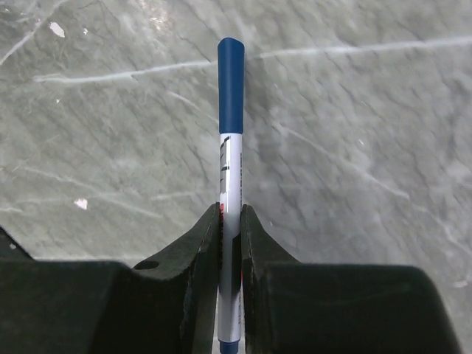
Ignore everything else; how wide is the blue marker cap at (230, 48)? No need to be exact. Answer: 1 centimetre
